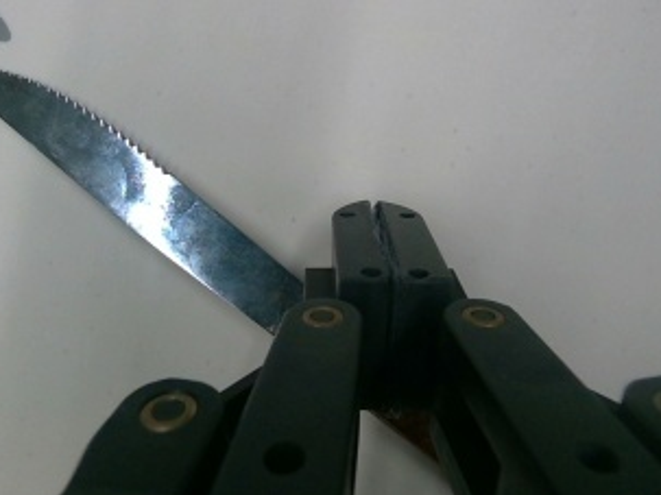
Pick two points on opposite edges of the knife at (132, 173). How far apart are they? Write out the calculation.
Real size ≈ 1.6 cm
Edge pixels: (105, 207), (148, 154)
Size in the image = √((148 − 105)² + (207 − 154)²) = 68 px
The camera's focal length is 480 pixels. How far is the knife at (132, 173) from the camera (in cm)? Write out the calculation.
Depth = focal length × real size ÷ size in the image = 480 × 1.6 ÷ 68 = 11.3 cm
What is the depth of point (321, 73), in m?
0.110
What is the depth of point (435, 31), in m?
0.110
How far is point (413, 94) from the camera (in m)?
0.110
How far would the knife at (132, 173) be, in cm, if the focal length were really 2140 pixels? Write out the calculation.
Depth = focal length × real size ÷ size in the image = 2140 × 1.6 ÷ 68 = 50.4 cm
